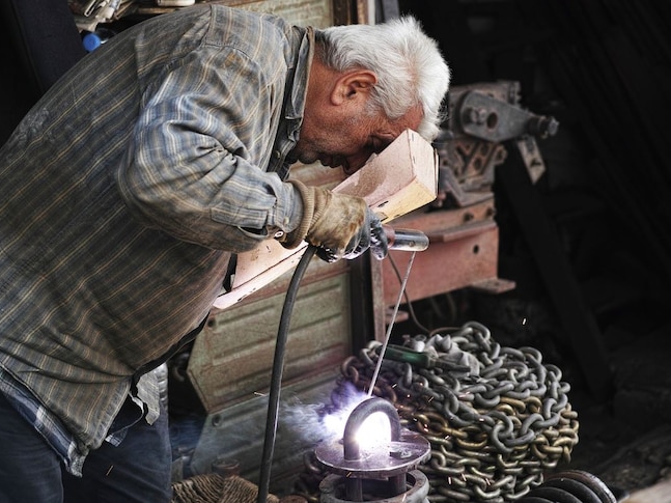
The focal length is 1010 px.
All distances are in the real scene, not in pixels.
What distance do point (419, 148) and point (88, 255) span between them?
0.84 meters

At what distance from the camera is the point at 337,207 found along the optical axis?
87.4 inches

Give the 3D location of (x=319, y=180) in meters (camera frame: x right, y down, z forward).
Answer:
(-0.07, -0.30, 4.32)

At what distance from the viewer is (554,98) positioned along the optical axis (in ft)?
24.6

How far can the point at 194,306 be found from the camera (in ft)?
8.15

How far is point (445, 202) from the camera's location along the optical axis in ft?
16.2

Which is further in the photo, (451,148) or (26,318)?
(451,148)

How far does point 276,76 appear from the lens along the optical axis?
2221 mm

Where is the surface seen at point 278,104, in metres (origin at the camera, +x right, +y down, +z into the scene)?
(-0.13, -0.33, 2.30)

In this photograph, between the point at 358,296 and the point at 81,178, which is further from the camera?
the point at 358,296

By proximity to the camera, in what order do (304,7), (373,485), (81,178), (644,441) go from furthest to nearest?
(644,441) > (304,7) > (373,485) > (81,178)

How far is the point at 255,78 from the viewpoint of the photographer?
2145 millimetres

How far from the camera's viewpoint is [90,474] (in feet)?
8.84

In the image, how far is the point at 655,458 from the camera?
5944 millimetres

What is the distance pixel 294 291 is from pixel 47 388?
0.62 m

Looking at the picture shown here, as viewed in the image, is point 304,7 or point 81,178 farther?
point 304,7

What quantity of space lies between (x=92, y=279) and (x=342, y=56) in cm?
77

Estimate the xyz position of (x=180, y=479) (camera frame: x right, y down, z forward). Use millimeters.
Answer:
(-580, 856, 3792)

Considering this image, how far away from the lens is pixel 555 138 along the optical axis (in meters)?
7.78

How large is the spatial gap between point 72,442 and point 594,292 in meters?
5.79

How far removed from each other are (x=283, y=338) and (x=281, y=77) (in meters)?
0.64

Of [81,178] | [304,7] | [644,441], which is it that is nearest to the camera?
[81,178]

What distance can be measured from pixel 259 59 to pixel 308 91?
0.27m
